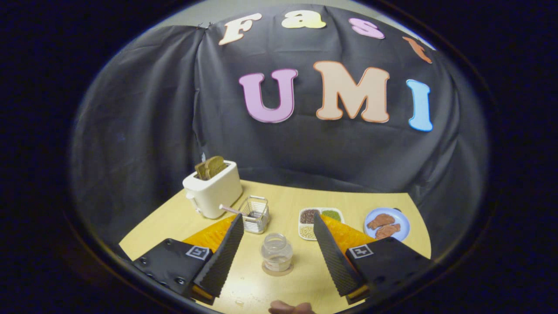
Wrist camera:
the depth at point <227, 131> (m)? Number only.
0.837
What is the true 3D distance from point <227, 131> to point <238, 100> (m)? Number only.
0.237
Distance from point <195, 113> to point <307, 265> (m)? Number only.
1.115
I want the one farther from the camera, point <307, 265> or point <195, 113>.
point <195, 113>
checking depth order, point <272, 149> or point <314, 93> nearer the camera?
point <314, 93>
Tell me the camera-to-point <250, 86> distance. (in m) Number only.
0.638
